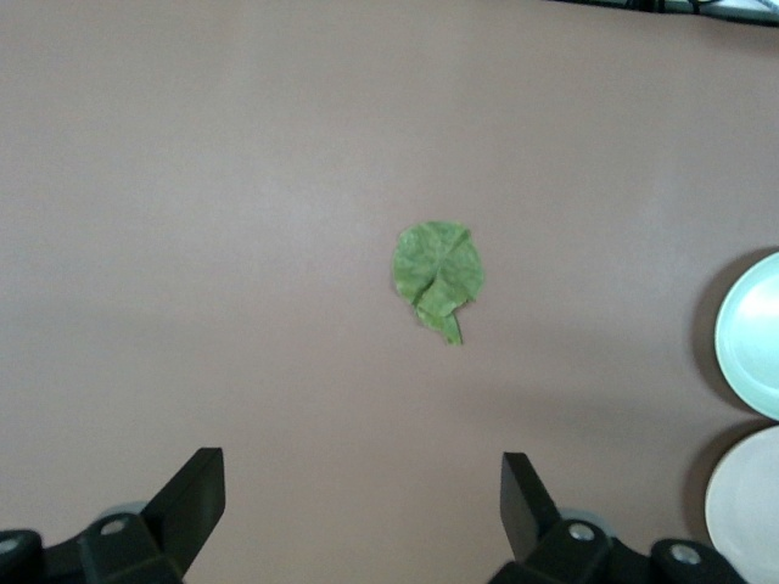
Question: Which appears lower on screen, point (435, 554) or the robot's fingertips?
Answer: point (435, 554)

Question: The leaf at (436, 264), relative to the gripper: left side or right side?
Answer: right

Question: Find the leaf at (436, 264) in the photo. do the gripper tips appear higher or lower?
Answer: lower

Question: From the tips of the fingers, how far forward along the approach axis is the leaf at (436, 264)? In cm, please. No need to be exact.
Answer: 40 cm

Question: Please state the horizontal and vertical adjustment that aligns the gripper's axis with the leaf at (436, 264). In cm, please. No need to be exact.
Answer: right: 6 cm; up: 7 cm

